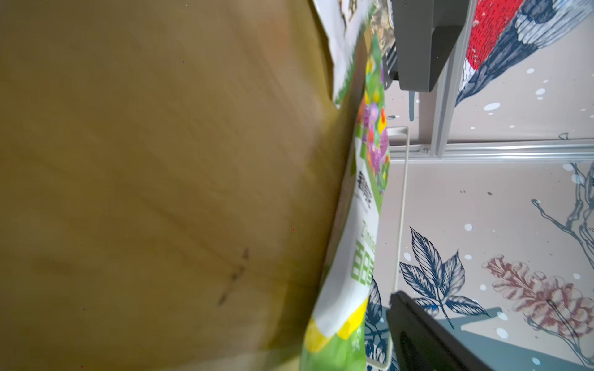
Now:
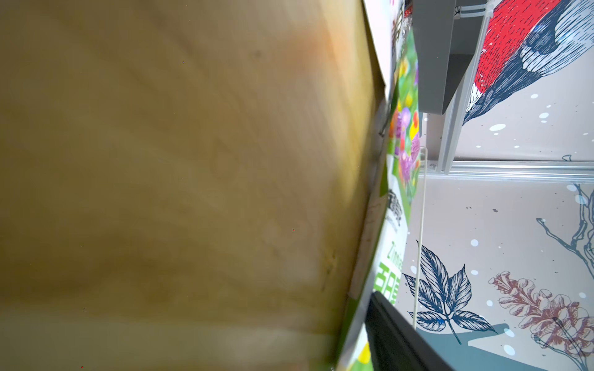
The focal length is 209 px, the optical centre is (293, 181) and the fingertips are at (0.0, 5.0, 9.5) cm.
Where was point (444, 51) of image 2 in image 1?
[429, 22]
